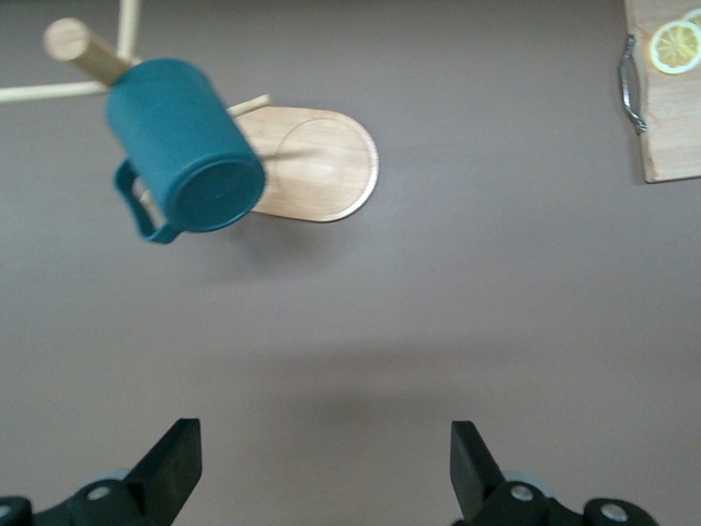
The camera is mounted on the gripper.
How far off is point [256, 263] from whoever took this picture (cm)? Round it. 54 cm
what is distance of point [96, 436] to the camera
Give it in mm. 549 mm
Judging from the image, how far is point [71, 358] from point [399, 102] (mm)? 533 mm
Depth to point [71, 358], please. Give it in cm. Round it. 55 cm
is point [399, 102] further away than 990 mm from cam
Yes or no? no
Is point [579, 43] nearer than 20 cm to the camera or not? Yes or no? no
